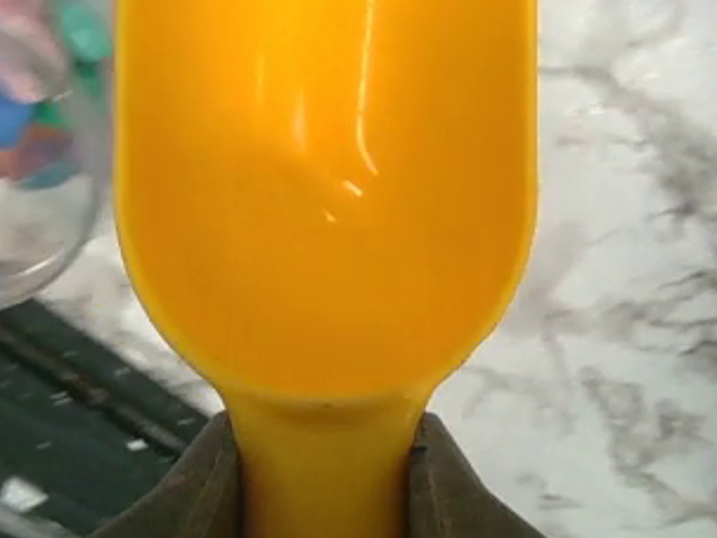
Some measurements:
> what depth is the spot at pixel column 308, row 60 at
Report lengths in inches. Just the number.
4.7
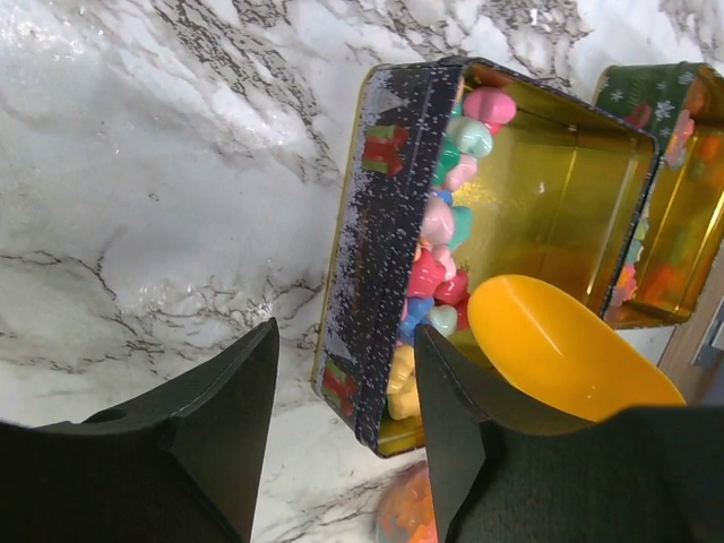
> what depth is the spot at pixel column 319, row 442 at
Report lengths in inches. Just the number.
9.9
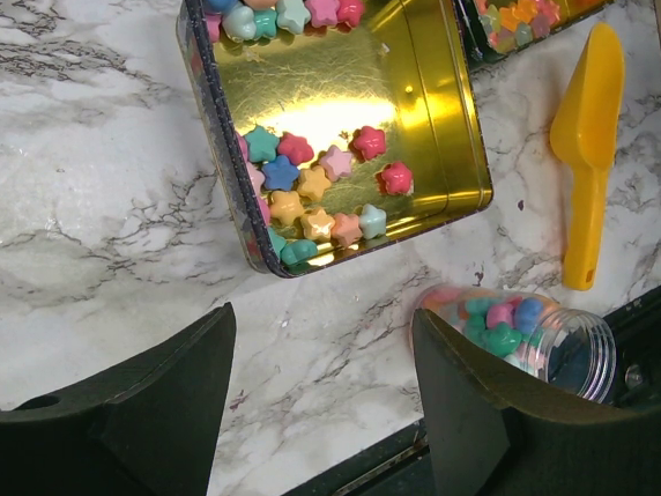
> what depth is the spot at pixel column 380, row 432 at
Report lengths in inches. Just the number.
13.5
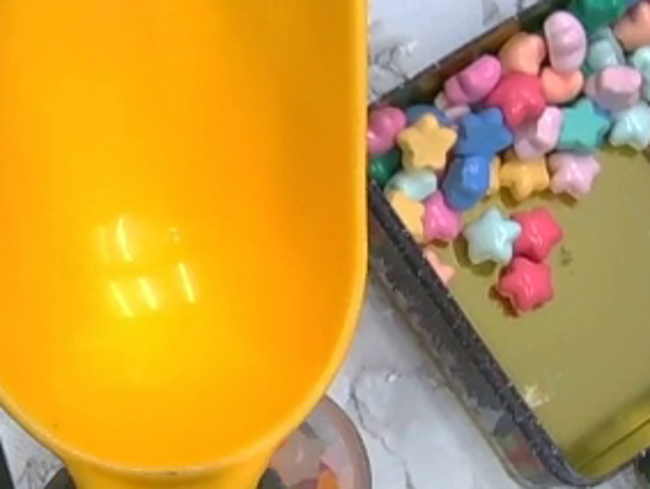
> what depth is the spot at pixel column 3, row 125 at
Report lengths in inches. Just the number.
5.0
